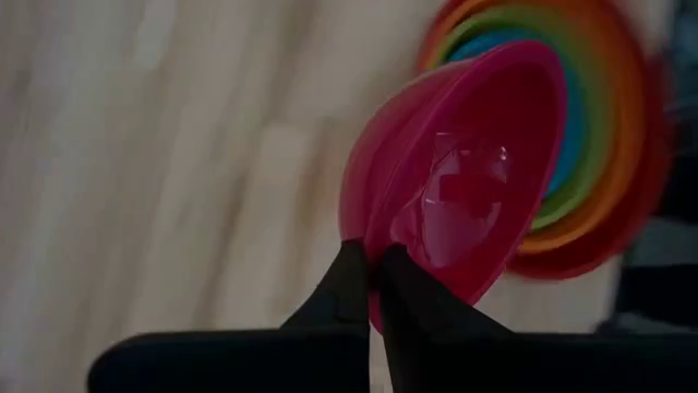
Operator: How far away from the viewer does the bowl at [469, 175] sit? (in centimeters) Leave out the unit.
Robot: 15.2
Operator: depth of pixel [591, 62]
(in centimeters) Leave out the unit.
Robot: 31.2
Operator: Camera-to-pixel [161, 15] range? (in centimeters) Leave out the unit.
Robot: 30.0
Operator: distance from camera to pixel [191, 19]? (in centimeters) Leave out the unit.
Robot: 30.7
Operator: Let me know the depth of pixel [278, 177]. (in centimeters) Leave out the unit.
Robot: 32.9
